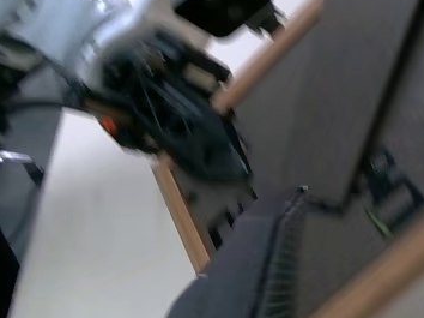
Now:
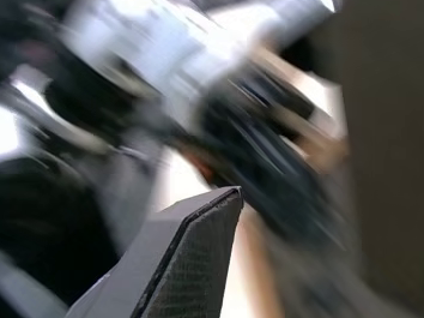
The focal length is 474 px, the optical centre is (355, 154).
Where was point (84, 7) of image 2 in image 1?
out of view
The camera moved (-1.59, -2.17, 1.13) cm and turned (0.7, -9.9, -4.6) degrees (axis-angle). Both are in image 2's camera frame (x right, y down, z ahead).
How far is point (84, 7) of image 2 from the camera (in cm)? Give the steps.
Same point in image 1: out of view, so can't triangulate
Depth by eye: about 25.2 cm
